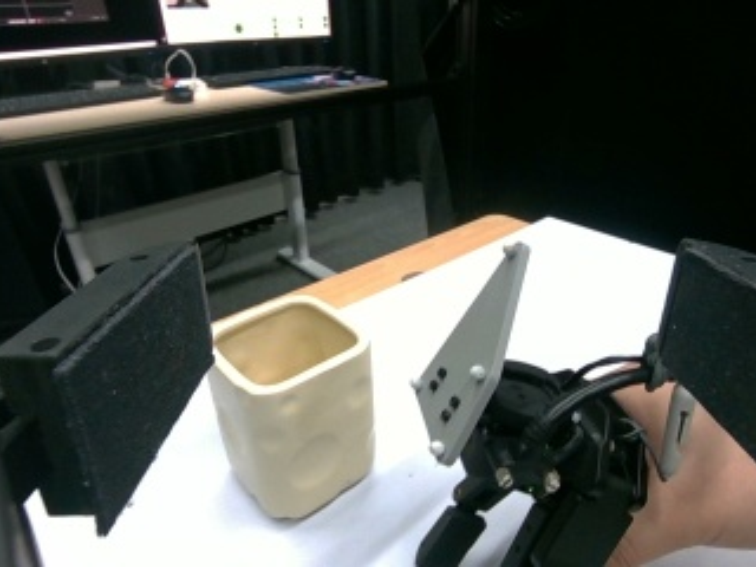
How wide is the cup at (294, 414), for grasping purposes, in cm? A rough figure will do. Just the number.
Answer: 10
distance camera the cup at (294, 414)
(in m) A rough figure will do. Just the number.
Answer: 0.27
